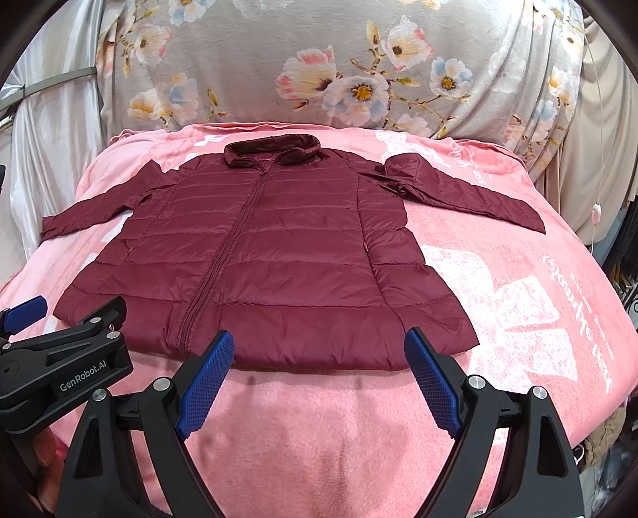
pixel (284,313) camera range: 21.0 cm.
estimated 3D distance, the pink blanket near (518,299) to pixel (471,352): 13.2 cm.
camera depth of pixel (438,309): 22.0 cm.
